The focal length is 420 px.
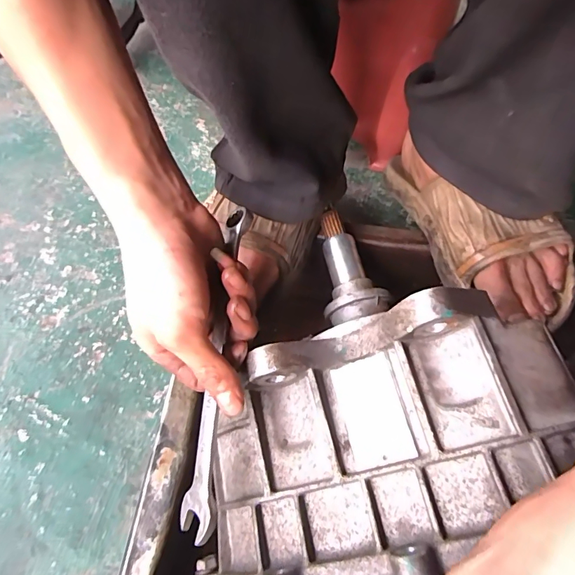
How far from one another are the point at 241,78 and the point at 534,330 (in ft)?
0.67

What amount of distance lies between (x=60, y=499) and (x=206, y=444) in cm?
22.3

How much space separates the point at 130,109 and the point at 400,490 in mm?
258

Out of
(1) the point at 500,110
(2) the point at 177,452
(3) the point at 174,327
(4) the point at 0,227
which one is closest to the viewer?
(3) the point at 174,327

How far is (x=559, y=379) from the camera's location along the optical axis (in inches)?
8.71

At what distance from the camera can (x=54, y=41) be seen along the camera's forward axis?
8.77 inches

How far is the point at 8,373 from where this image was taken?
1.382 ft

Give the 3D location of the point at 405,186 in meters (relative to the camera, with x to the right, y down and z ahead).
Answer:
(0.117, -0.100, 0.415)

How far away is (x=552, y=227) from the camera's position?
0.33m

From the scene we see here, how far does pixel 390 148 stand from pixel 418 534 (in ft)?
1.38

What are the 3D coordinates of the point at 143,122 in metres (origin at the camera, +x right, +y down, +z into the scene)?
(-0.084, -0.096, 0.243)

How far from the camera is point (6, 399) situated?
0.41 metres

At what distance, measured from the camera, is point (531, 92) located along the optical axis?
22.4 cm

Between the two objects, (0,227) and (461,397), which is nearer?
(461,397)

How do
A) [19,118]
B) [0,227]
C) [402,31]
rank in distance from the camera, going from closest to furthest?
1. [402,31]
2. [0,227]
3. [19,118]

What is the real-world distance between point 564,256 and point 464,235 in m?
0.09

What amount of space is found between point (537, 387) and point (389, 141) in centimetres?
36.1

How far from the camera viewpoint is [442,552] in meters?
0.20

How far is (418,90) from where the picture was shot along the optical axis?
0.983 feet

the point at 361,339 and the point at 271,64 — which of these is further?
the point at 361,339

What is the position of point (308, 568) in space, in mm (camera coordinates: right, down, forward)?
(11, 146, 217)

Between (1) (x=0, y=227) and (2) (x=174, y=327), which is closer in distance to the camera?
(2) (x=174, y=327)

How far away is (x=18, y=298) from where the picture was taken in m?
0.46
